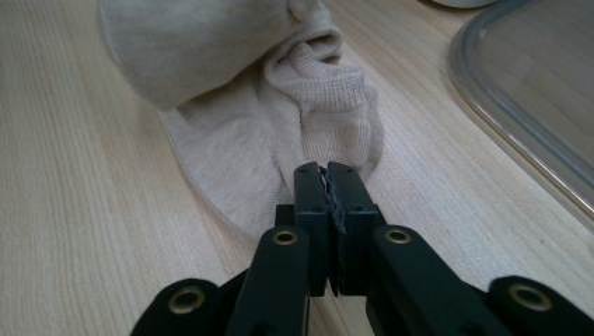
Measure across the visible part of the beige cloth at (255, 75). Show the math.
True size ≈ 7.8 cm
Opposite edges: (166, 129), (334, 28)
Size in the image = √((334 − 166)² + (129 − 28)²) = 196 px
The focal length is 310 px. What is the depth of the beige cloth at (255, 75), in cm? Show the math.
Depth = focal length × true size / size in the image = 310 × 7.8 / 196 = 12.3 cm
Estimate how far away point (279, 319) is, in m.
0.045
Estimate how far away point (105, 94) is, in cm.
14.5
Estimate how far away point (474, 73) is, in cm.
13.2
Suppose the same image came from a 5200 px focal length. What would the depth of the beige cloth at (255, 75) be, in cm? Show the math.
Depth = focal length × true size / size in the image = 5200 × 7.8 / 196 = 206.9 cm
